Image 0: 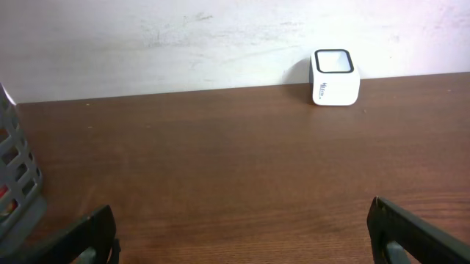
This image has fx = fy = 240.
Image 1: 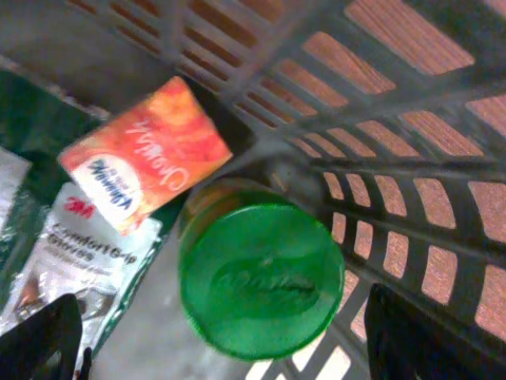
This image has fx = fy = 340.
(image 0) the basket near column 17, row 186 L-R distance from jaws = left: 0.226 m
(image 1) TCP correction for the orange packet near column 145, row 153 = left: 0.030 m, up: 0.020 m
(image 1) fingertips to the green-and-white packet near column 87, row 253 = 0.097 m
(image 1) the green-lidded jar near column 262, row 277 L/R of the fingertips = right
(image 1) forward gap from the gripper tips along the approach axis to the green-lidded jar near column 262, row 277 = 0.023 m
